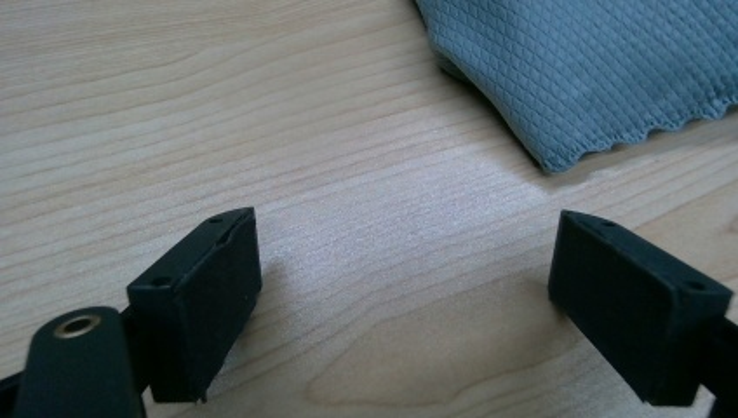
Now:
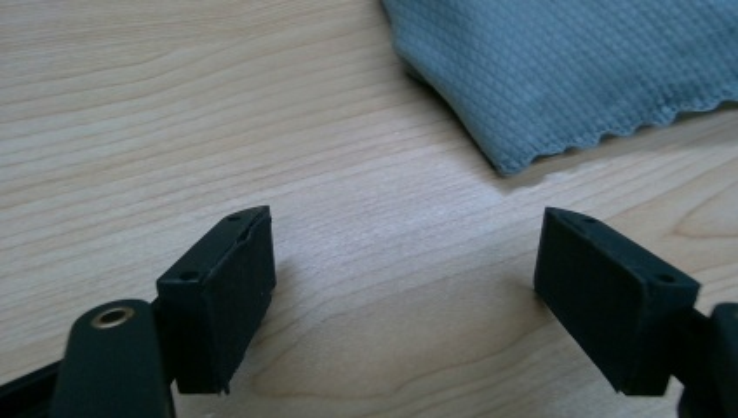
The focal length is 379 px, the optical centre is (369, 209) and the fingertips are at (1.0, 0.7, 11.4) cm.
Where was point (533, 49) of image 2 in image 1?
[580, 42]
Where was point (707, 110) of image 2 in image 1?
out of view
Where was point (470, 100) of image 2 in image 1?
[515, 96]
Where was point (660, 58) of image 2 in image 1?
[712, 49]
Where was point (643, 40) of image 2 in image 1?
[695, 31]
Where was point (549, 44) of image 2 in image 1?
[596, 37]
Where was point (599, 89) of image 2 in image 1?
[648, 83]
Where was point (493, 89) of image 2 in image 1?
[539, 85]
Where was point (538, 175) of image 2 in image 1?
[584, 172]
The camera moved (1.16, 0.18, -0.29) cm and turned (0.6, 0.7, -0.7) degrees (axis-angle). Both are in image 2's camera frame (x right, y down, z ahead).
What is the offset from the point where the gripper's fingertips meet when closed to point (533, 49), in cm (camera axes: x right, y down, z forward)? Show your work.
Match in image 1: (580, 42)
Lens distortion: small
Corrected for the turn = (580, 42) rotated by (-0.6, -0.7, 0.7) degrees = (575, 50)
Shift in x = 575 - 533 = 42 px
Pixels from centre = 575 - 369 = 206 px
Depth = (focal length × move right - pixels from centre × move ahead) / shift = (379 × 1.16 - 206 × (-0.29)) / 42 = (439.64 - (-59.74)) / 42 = 499.38 / 42 = 11.9 cm
Right of the camera = (x - centre x) × depth / focal length = (533 - 369) × 11.9 / 379 = 5.1 cm
Down from the camera = (y - centre y) × depth / focal length = (49 - 209) × 11.9 / 379 = -5.0 cm
From the fingertips = (right, down, depth) - fingertips = (5.1, -5.0, 11.9) - (1.0, 0.7, 11.4) = (4.1, -5.7, 0.5) cm
Would the fingertips close on that exact spot? no
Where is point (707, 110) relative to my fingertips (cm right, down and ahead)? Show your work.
Match in image 1: out of view, so can't triangulate
Depth by eye ≈ 13.0 cm
Right of the camera = (x - centre x) × depth / focal length = (707 - 369) × 13.0 / 379 = 11.6 cm
Down from the camera = (y - centre y) × depth / focal length = (110 - 209) × 13.0 / 379 = -3.4 cm
From the fingertips = (right, down, depth) - fingertips = (11.6, -3.4, 13.0) - (1.0, 0.7, 11.4) = (10.6, -4.1, 1.6) cm
Would the fingertips close on that exact spot? no
